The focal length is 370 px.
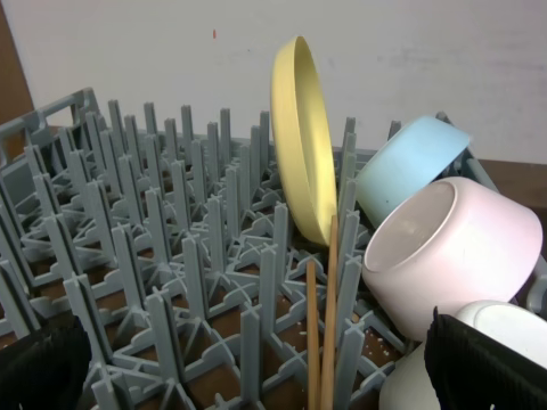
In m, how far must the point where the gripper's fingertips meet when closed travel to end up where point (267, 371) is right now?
0.179

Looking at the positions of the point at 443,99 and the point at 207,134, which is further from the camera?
the point at 443,99

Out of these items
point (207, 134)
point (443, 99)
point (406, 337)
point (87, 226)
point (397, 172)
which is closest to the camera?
point (406, 337)

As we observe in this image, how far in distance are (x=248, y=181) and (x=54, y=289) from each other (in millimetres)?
218

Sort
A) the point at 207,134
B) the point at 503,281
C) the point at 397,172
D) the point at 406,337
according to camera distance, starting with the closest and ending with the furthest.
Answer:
the point at 503,281 → the point at 406,337 → the point at 397,172 → the point at 207,134

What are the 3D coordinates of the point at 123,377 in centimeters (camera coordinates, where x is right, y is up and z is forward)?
(-9.5, -10.9, 22.8)

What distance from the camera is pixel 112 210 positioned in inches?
15.68

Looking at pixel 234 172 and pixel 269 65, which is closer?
pixel 234 172

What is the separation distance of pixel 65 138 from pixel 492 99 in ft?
1.927

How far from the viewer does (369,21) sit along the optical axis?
0.510 metres

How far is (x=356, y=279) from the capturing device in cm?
23.5

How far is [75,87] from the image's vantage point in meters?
0.610

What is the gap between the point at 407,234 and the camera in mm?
250

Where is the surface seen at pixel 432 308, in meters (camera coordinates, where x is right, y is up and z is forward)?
(0.092, -0.060, 0.220)

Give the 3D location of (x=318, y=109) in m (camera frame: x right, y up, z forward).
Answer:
(0.047, 0.101, 0.396)

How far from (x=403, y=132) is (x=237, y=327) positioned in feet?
0.712

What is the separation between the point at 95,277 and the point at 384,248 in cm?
24.7

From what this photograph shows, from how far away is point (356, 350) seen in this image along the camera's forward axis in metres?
0.188

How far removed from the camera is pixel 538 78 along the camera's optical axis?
520 mm

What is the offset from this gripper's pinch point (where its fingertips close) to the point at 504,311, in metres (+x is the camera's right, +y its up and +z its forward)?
(0.118, -0.018, 0.089)

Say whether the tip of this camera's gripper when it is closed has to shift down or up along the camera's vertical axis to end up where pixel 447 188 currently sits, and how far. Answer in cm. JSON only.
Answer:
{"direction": "up", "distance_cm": 4.5}

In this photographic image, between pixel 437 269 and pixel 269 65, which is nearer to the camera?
pixel 437 269

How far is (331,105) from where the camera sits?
0.572 metres

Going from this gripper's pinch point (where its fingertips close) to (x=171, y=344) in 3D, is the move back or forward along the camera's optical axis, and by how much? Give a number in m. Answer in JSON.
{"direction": "forward", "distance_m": 0.123}

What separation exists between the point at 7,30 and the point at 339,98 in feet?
1.764

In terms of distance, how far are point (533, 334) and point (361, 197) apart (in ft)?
0.612

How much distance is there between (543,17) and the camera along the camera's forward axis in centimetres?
48.5
